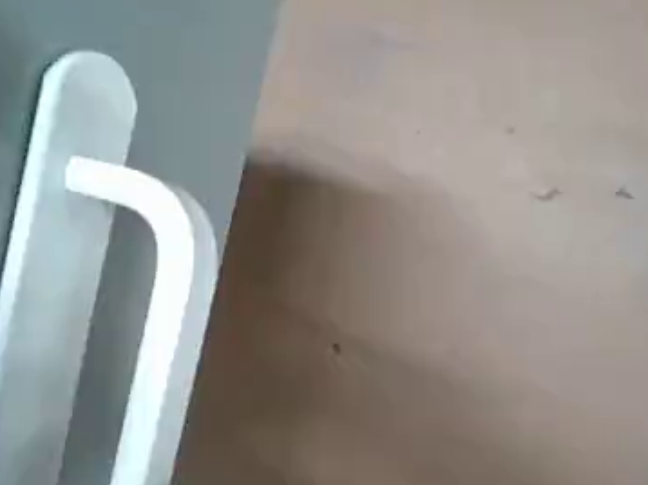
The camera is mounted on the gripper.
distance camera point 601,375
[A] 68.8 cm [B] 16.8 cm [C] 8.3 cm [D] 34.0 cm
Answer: [D]
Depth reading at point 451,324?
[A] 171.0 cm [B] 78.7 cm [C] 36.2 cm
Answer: [C]
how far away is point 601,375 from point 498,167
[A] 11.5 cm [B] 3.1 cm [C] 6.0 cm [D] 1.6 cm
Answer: [A]
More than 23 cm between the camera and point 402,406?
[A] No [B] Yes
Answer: [B]
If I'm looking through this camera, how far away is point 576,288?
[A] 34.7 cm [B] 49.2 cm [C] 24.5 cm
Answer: [A]
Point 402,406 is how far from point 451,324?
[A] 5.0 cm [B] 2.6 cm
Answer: [A]
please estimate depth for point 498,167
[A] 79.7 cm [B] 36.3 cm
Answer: [B]
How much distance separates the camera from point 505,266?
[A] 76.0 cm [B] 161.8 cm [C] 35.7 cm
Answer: [C]
